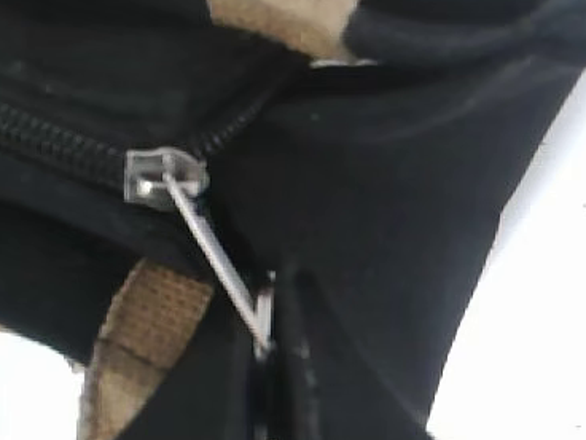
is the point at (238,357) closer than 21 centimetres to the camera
Yes.
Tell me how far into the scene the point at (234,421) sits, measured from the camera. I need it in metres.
~0.081 metres.
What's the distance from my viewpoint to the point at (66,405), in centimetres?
~35.6 centimetres.
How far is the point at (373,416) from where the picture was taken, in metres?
~0.081 metres.
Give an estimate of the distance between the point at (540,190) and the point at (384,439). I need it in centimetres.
~23.9 centimetres.
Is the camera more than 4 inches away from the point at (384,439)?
No.
